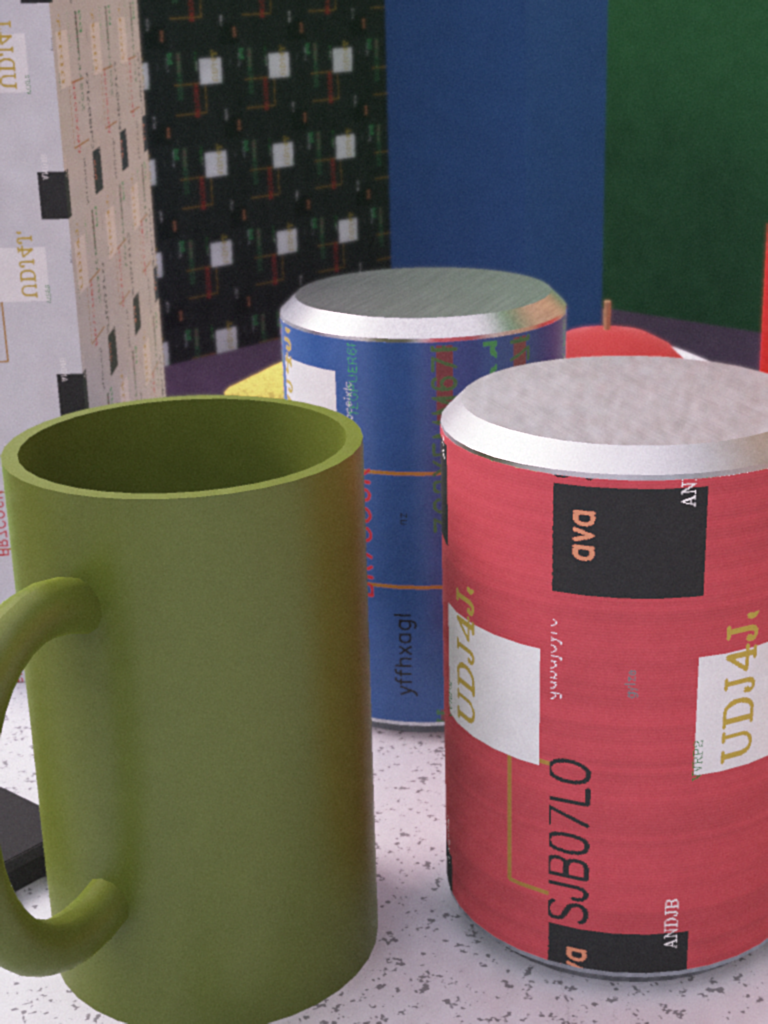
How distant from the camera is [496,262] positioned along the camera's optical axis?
8.439 feet

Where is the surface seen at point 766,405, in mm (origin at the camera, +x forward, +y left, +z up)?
(296, -72, 20)

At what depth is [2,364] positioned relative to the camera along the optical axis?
1.363 ft

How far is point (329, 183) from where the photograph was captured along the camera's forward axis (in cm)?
360.3

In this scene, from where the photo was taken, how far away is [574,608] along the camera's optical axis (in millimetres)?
282

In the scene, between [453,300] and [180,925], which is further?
[453,300]

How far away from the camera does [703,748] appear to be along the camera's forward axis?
28.9cm

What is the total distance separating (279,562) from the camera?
0.273 metres

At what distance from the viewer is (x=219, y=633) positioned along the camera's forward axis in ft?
0.893

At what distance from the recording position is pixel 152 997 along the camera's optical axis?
29.7 centimetres

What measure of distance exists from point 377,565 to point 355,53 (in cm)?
335.0

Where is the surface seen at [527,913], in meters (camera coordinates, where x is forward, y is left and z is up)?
(0.308, -0.028, -0.079)

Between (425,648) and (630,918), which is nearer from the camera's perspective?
(630,918)

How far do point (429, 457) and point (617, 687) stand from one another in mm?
112

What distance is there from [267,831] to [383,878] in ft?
0.219

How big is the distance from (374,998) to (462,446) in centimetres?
10.9
